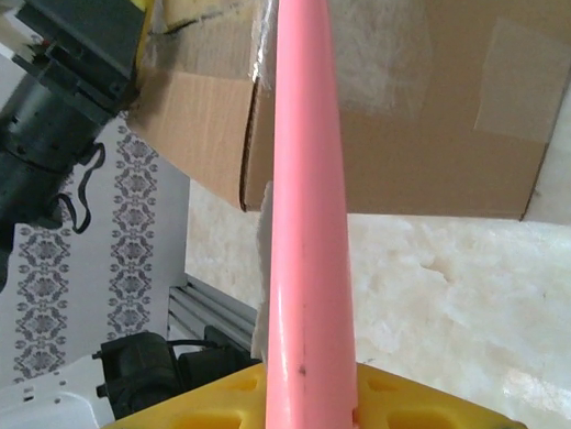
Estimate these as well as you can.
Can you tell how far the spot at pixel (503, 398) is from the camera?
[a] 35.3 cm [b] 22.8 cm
[b] 22.8 cm
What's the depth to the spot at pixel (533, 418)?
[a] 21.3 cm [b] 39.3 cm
[a] 21.3 cm
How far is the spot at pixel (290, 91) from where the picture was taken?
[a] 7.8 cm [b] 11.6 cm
[a] 7.8 cm
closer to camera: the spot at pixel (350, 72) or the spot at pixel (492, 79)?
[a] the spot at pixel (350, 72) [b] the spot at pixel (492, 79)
[a] the spot at pixel (350, 72)
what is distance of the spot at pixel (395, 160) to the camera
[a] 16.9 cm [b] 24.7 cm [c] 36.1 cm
[a] 16.9 cm
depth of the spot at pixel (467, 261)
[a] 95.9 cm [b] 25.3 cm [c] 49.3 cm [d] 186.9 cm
[b] 25.3 cm
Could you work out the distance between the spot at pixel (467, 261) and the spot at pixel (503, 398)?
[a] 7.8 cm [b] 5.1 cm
[a] 7.8 cm
